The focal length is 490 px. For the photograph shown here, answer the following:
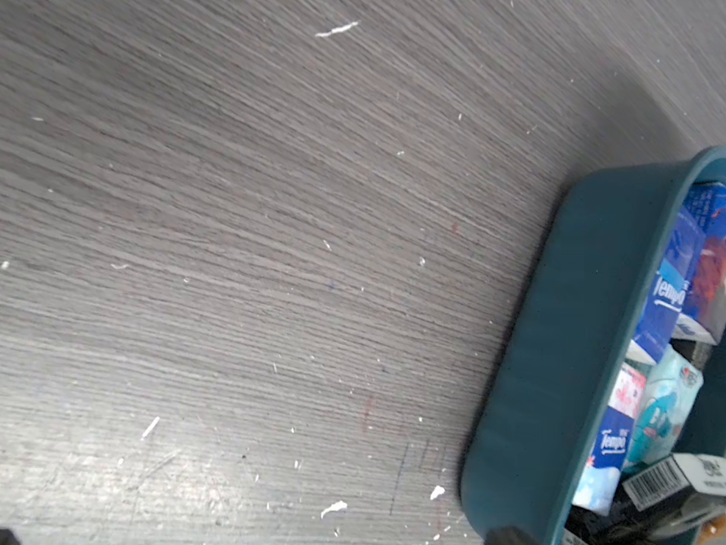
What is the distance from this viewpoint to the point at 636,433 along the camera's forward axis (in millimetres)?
302

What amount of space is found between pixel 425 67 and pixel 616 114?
0.17 metres

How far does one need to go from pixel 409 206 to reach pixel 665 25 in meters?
0.24

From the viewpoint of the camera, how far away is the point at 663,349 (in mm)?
301

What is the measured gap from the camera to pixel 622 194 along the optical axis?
0.30m

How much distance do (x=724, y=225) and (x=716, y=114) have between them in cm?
16.8

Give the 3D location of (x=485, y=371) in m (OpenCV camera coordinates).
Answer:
(0.066, 0.054, 0.315)

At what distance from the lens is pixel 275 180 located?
0.668 feet

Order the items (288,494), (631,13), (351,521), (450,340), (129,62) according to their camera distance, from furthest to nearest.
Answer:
(631,13) → (450,340) → (351,521) → (288,494) → (129,62)

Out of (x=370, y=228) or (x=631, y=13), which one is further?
(x=631, y=13)

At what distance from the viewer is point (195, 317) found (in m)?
0.19

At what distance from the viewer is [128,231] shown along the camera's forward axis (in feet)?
0.54

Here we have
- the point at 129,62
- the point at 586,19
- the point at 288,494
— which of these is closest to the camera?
the point at 129,62

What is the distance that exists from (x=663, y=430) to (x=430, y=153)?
0.645 ft

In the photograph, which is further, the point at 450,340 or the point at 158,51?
the point at 450,340

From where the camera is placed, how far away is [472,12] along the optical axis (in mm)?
265

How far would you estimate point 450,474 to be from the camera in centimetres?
30.9

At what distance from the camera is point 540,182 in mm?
322

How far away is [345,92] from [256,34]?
0.05 metres

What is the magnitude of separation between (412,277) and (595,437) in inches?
4.18

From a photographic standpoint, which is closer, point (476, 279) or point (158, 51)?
point (158, 51)

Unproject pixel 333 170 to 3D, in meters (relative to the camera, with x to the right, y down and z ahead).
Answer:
(-0.015, -0.042, 0.223)

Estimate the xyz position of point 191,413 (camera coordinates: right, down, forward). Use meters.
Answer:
(-0.071, 0.055, 0.192)
